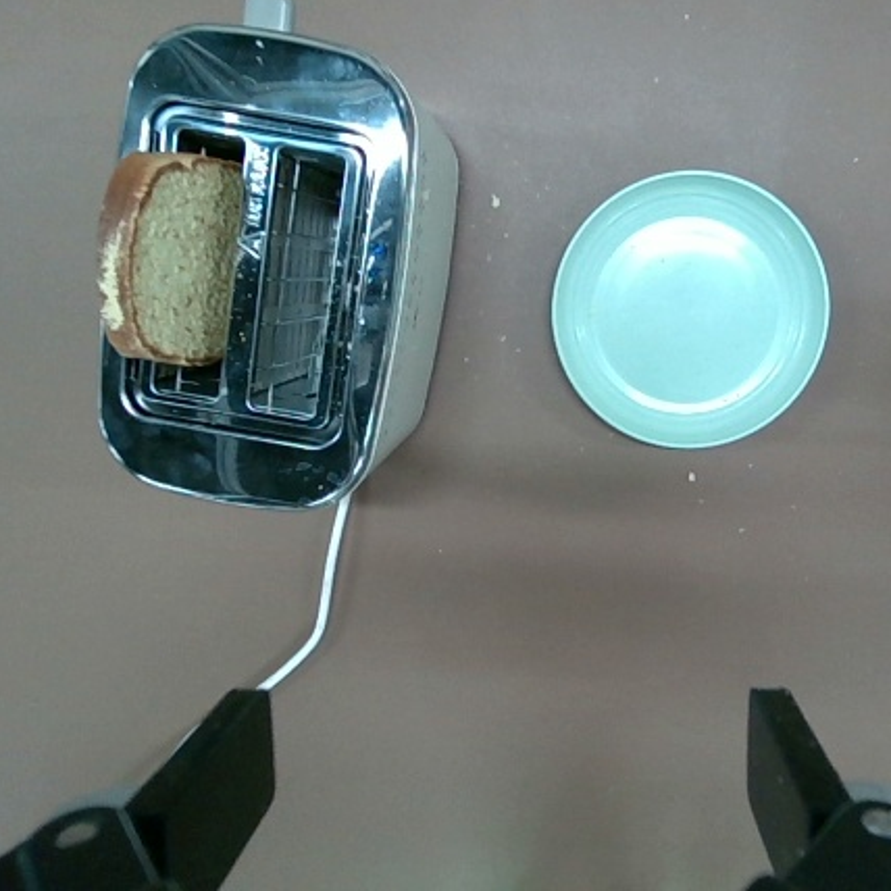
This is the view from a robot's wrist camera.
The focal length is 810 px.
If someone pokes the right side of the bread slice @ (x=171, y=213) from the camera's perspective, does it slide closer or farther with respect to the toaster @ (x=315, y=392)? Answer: farther
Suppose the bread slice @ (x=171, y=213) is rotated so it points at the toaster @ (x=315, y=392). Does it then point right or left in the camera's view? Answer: right
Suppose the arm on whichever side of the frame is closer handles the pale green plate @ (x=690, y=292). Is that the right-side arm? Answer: yes
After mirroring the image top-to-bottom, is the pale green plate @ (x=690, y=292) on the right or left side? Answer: right
